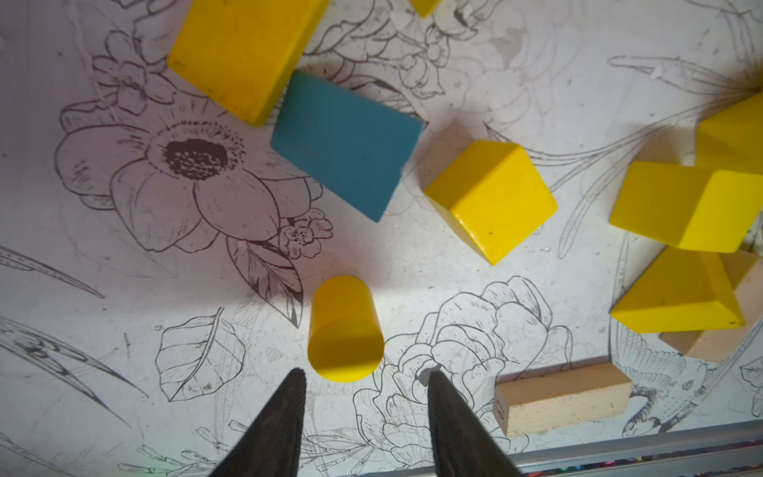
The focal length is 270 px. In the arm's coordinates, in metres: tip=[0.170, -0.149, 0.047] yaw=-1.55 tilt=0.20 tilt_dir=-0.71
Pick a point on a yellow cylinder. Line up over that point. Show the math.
Yellow cylinder: pixel (345, 343)
Where the gripper would land: (365, 361)
Offset right in the picture: about -0.007 m
Offset up in the picture: about 0.009 m
Picture right, in the arm's axes = (cos(yaw), sin(yaw)) = (cos(-1.55), sin(-1.55)) = (0.021, -1.000)
Picture up, in the arm's axes = (-sin(yaw), cos(yaw)) = (1.000, 0.021)
Move = offset right * picture right + offset up * picture up = -0.007 * (0.021, -1.000) + 0.009 * (1.000, 0.021) = (0.009, 0.007) m
Goal = tip + move = (0.170, -0.149) + (0.009, 0.007) = (0.179, -0.142) m
Distance to move = sqrt(0.009^2 + 0.007^2) = 0.011 m
Lined up before the move (within 0.02 m)? 0.011 < 0.02, so yes
